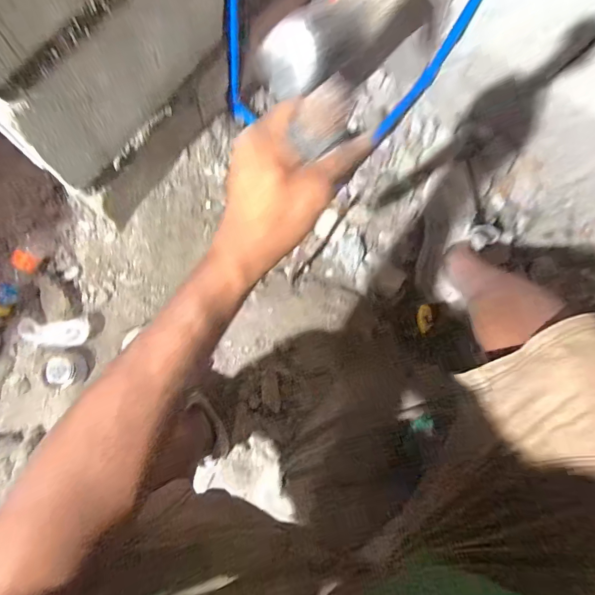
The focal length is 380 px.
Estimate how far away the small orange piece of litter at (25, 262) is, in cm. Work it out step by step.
Edge pixels: (10, 257), (38, 265)
True span ≈ 5.9 cm
Apparent span = √((38 − 10)² + (265 − 257)²) = 29 px
Distance = focal length × true span / apparent span = 380 × 5.9 / 29 = 77.3 cm
